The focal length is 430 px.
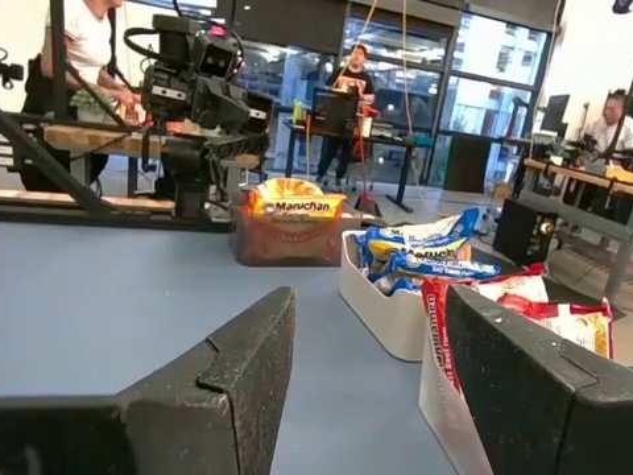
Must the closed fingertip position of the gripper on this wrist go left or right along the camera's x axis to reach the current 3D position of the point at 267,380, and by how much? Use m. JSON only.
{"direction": "left", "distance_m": 0.026}

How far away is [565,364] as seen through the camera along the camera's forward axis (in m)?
0.06

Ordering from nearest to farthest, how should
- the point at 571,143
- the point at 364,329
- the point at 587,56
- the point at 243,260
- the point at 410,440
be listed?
the point at 410,440 → the point at 364,329 → the point at 243,260 → the point at 571,143 → the point at 587,56

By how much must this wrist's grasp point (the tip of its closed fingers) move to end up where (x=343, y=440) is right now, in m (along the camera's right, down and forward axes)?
(0.004, 0.136, 0.217)

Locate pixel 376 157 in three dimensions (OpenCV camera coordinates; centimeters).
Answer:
(71.7, -94.5, 505.5)

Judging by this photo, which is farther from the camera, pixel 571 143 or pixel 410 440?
pixel 571 143

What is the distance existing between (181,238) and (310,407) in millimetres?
420

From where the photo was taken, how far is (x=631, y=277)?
313.3 cm

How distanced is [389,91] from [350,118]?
45.21 inches

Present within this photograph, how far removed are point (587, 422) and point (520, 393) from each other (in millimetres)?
16

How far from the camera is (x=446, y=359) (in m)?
0.33

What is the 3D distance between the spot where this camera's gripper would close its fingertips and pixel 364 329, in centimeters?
39.3

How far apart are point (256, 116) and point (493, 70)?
5179mm

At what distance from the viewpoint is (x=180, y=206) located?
73.2 centimetres

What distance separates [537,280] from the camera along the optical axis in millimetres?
356

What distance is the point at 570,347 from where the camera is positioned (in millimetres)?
70

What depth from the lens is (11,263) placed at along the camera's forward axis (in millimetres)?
524

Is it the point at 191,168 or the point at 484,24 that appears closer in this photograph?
the point at 191,168

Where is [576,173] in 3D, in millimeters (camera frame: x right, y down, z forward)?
(1986, -488, 3143)

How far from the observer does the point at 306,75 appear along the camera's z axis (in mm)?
4648

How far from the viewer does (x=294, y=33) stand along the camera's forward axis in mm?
4337

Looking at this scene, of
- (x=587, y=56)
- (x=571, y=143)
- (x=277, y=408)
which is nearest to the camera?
(x=277, y=408)

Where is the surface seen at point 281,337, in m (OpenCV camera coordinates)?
(-0.007, 0.020, 0.087)

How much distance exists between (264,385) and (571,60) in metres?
5.87

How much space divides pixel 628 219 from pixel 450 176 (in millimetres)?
2732

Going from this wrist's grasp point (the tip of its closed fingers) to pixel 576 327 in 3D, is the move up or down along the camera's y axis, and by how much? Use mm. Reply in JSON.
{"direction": "down", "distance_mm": 46}

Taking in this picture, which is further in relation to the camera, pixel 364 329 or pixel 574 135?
pixel 574 135
